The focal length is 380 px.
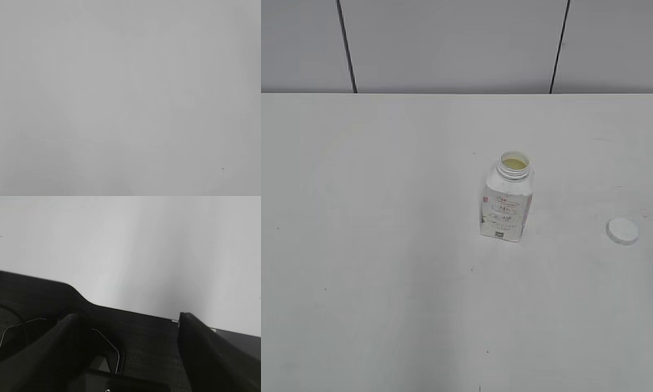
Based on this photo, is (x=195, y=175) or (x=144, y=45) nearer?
(x=195, y=175)

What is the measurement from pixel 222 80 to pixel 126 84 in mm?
116

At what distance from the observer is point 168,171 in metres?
0.373

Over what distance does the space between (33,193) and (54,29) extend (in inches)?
9.69

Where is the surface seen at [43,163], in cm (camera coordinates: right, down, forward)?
(-8.5, 6.5, 38.6)

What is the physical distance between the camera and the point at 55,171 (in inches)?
14.92

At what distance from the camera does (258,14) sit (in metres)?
0.544

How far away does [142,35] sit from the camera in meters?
0.519

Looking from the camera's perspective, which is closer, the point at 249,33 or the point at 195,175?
the point at 195,175

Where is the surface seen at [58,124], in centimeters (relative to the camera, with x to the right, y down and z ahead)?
(-7.6, 2.9, 41.9)

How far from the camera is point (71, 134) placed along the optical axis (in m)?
0.409

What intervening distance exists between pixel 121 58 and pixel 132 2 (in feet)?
0.412

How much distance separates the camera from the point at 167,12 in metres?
0.555

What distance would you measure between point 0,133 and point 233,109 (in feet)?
0.828

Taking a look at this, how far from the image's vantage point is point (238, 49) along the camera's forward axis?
49.4 centimetres

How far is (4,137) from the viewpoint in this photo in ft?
1.344

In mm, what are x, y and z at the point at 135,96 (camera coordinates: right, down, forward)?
(5, -2, 444)

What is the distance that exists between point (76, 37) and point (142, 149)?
0.201 meters

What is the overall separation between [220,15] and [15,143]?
1.074ft

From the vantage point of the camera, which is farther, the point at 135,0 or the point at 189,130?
the point at 135,0

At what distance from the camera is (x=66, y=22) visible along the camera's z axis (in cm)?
54.0
